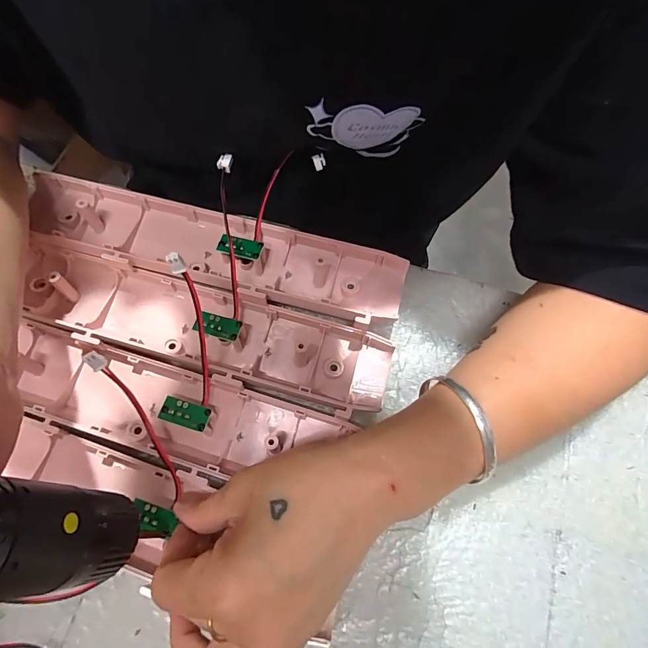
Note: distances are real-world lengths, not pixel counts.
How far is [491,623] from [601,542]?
0.080 metres

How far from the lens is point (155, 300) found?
10.44 inches

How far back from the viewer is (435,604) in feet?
0.722

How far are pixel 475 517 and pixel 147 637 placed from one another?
20.2 centimetres

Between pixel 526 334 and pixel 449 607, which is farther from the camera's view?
pixel 449 607

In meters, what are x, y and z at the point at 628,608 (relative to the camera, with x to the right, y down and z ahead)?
(0.175, 0.163, 0.221)

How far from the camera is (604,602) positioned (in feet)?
0.723

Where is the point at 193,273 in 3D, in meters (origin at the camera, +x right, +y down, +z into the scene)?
(-0.090, -0.035, 0.264)

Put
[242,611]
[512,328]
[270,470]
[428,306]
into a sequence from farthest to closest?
[428,306], [512,328], [270,470], [242,611]

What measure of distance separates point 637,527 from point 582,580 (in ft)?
0.152

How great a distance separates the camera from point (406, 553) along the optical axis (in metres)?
0.227

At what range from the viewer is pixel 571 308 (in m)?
0.194

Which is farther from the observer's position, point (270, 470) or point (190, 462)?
point (190, 462)

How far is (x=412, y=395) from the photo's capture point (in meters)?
0.251

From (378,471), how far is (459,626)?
125 mm

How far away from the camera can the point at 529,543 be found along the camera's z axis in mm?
227

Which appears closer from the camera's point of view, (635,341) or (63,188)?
(635,341)

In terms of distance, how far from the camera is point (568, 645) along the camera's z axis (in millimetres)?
215

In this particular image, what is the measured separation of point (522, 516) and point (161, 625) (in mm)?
220

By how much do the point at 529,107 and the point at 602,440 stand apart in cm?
21.6

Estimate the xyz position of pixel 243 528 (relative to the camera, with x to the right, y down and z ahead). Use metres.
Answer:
(-0.034, 0.087, 0.163)

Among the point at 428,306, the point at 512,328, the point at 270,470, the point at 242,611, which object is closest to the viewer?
the point at 242,611

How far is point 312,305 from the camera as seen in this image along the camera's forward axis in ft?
0.852
